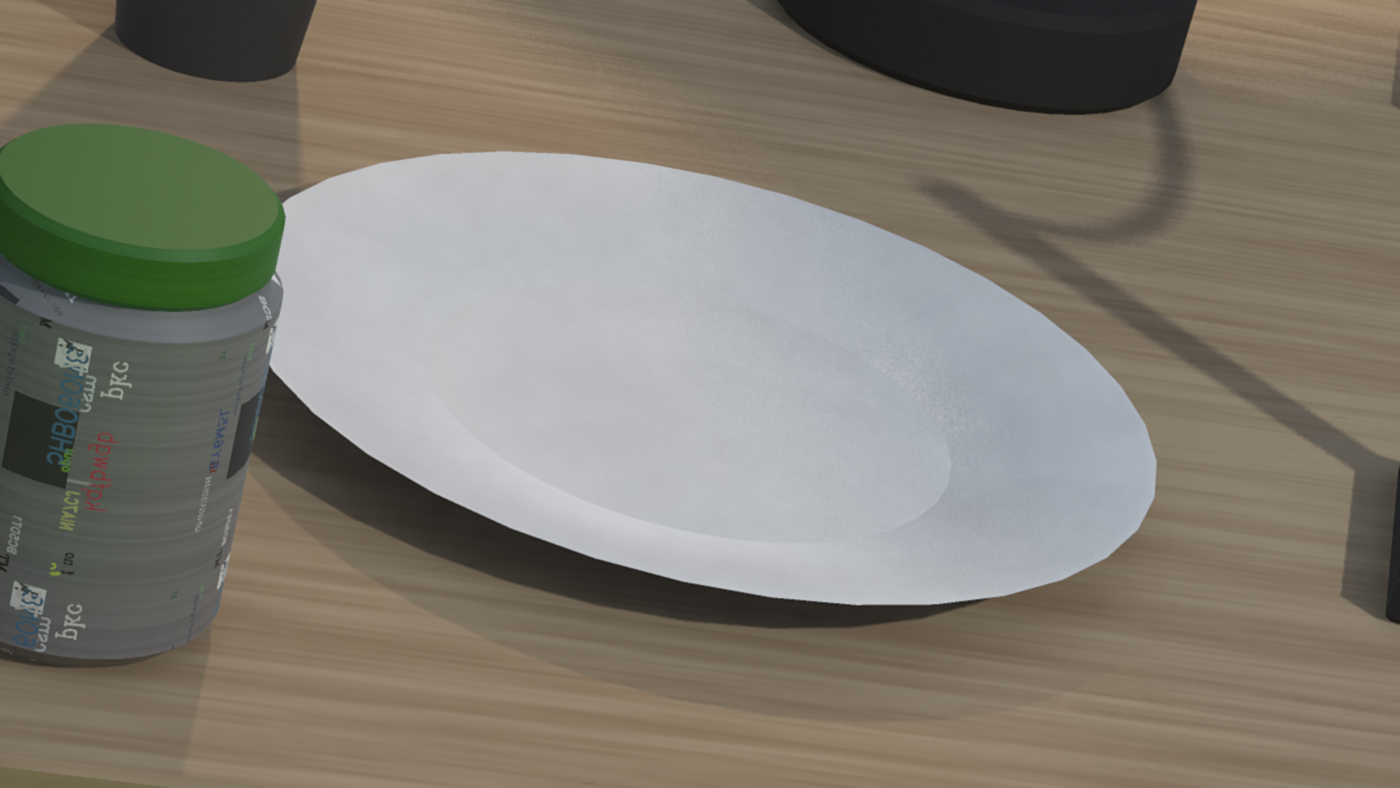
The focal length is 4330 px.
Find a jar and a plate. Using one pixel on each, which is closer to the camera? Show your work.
Jar: at (126, 385), depth ~ 92.7 cm
Plate: at (704, 379), depth ~ 116.1 cm
Compare the depths: 92.7 < 116.1
Closer: jar
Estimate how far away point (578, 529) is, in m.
1.047
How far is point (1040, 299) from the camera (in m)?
1.271
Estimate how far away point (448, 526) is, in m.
1.063
